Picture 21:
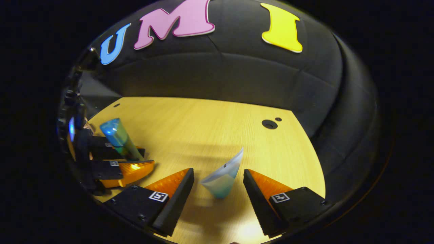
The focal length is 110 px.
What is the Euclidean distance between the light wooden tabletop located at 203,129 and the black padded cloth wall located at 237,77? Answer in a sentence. The distance separating the light wooden tabletop located at 203,129 and the black padded cloth wall located at 237,77 is roughly 0.247 meters.
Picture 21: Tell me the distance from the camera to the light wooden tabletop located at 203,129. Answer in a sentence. The estimated depth of the light wooden tabletop located at 203,129 from the camera is 0.318 meters.
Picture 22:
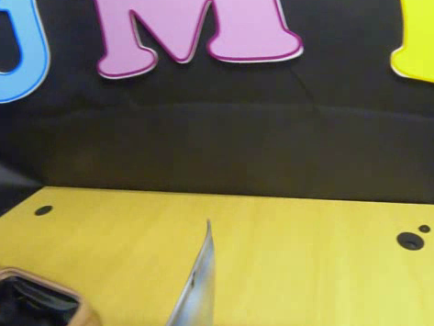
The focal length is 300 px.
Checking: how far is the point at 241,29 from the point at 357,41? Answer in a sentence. The distance separating the point at 241,29 and the point at 357,41 is roughly 0.196 meters.
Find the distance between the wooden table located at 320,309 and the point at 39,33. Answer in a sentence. The Euclidean distance from the wooden table located at 320,309 to the point at 39,33 measures 0.753 meters.
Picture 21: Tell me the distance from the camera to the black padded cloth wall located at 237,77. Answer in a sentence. The black padded cloth wall located at 237,77 has a depth from the camera of 0.365 meters.
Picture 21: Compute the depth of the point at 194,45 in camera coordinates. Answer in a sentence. Relative to the camera, the point at 194,45 sits at a depth of 0.278 meters.
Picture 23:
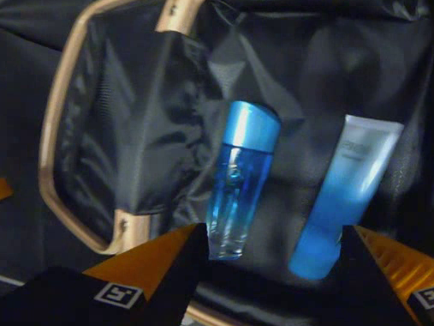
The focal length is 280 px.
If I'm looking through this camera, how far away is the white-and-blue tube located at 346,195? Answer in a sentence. The white-and-blue tube located at 346,195 has a depth from the camera of 0.169 meters.
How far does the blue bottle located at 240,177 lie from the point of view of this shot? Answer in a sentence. The depth at the blue bottle located at 240,177 is 0.210 meters.
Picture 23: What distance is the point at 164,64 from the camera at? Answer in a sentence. Seen from the camera, the point at 164,64 lies at a depth of 0.204 meters.
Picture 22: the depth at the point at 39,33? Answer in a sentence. Measured from the camera, the point at 39,33 is 0.479 meters away.
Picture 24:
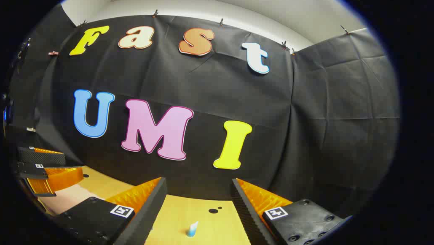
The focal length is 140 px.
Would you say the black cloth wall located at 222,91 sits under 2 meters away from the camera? yes
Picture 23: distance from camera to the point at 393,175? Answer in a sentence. The estimated depth of the point at 393,175 from the camera is 0.165 meters.
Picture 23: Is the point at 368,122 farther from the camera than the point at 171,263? yes
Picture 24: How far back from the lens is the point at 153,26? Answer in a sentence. The point at 153,26 appears at a camera distance of 0.607 meters.
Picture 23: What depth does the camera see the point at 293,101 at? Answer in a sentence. In camera coordinates, the point at 293,101 has a depth of 0.207 meters.
